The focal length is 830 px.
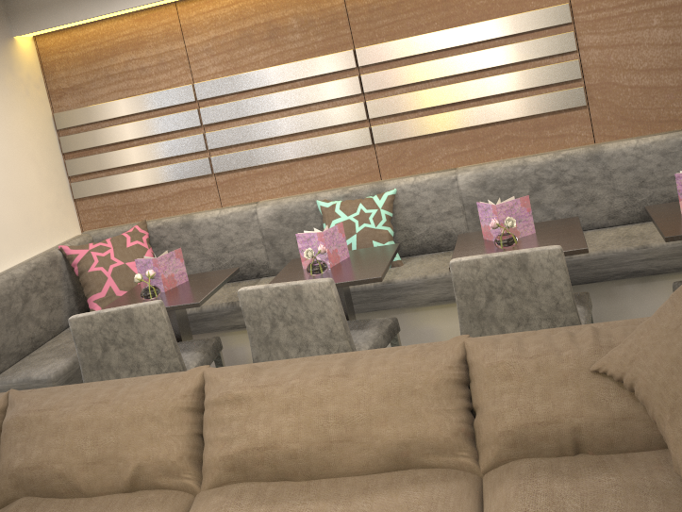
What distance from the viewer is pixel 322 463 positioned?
2.33m

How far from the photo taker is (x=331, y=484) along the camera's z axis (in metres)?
2.32

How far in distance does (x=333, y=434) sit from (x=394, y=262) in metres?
1.85

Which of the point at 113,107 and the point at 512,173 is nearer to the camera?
the point at 512,173

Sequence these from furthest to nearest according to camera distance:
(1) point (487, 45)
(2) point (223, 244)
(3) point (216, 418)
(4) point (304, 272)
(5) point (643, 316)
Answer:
(2) point (223, 244) > (1) point (487, 45) > (5) point (643, 316) > (4) point (304, 272) > (3) point (216, 418)

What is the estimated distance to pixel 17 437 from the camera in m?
2.60

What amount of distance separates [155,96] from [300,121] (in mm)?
828

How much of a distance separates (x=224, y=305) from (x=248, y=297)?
1.07m

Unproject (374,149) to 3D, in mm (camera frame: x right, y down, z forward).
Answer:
(172, -553, 4305)

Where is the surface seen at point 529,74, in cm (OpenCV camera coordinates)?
(92, -88, 403)

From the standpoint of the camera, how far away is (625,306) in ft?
12.5

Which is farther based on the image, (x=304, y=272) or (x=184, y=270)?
(x=184, y=270)

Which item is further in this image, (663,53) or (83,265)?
(83,265)

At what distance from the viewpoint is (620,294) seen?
12.4 ft

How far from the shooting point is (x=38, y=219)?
4395 mm

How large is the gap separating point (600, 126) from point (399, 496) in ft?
8.17

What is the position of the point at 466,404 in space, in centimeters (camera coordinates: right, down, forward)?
(33, 39, 230)

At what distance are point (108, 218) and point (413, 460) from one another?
2.97 meters

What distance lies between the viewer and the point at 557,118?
4.07 meters

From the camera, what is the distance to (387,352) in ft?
8.29

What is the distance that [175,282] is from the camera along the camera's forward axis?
149 inches

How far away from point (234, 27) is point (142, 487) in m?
2.58

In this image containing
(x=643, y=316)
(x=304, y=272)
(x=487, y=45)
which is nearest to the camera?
(x=304, y=272)
